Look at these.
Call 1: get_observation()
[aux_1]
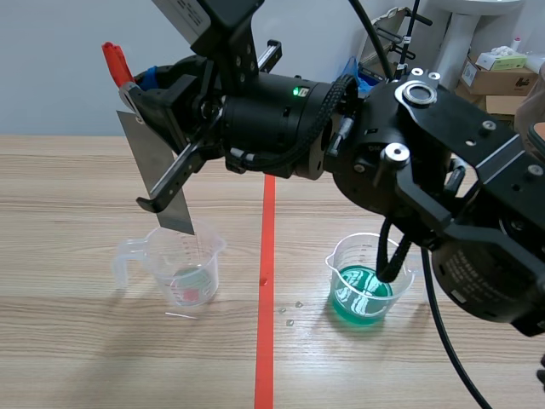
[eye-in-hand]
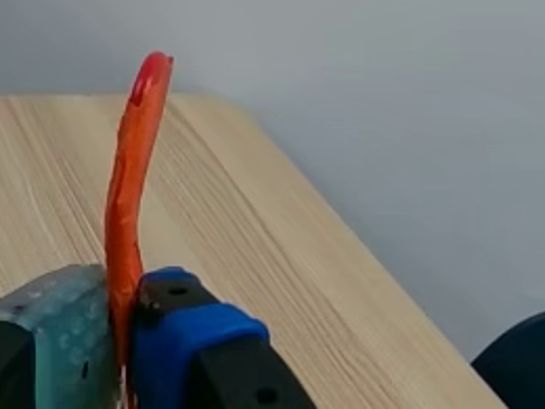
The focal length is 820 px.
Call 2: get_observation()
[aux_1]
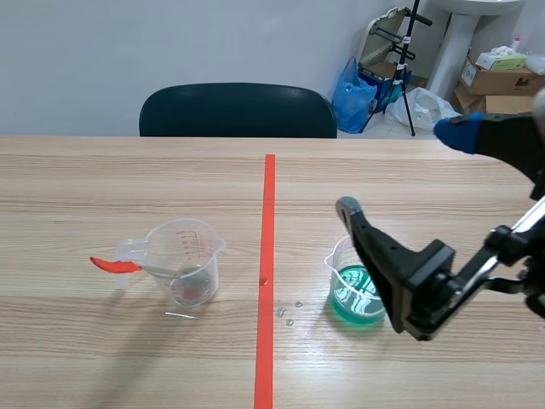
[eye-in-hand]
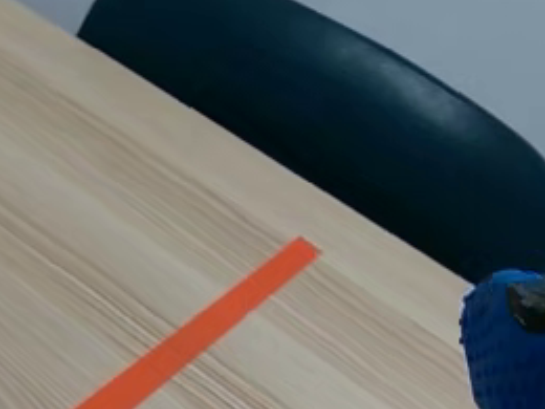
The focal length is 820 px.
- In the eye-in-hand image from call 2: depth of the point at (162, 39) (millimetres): 690
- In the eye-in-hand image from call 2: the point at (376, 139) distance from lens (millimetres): 650
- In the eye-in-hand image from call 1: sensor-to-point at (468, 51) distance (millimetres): 754
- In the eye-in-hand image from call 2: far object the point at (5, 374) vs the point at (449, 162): point at (449, 162)
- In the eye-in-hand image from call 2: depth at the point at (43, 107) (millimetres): 601
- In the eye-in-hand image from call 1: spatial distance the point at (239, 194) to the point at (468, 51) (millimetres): 247
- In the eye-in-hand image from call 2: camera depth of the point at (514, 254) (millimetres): 601
